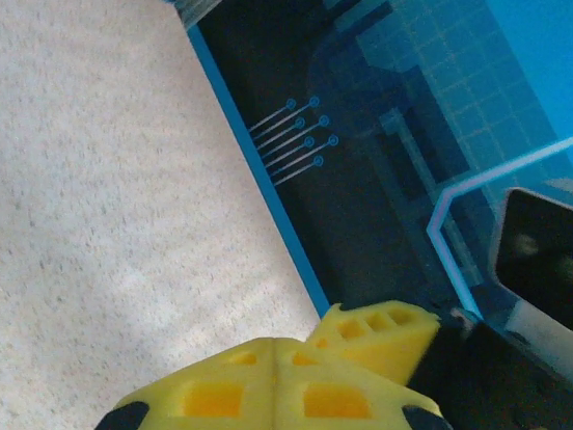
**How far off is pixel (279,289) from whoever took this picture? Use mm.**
About 602 millimetres.

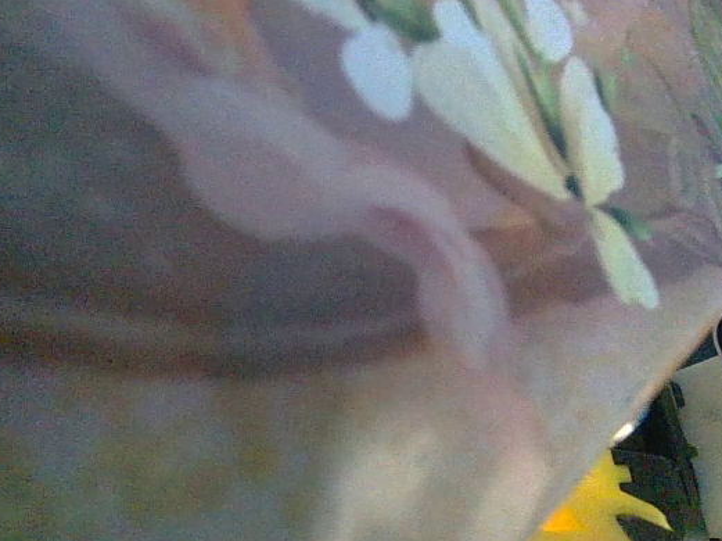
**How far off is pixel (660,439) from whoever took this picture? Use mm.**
About 131 millimetres.

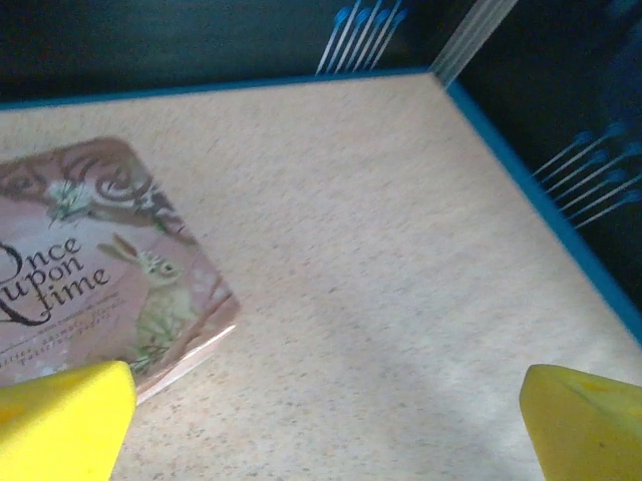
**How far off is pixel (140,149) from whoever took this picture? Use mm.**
About 401 millimetres.

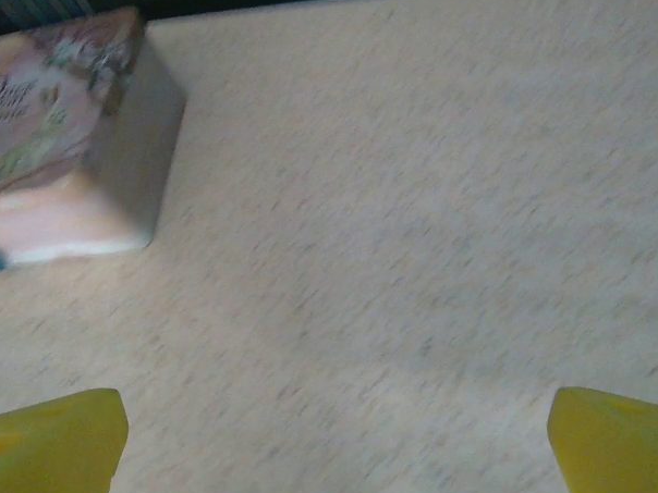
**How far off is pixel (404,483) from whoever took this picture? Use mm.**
About 212 millimetres.

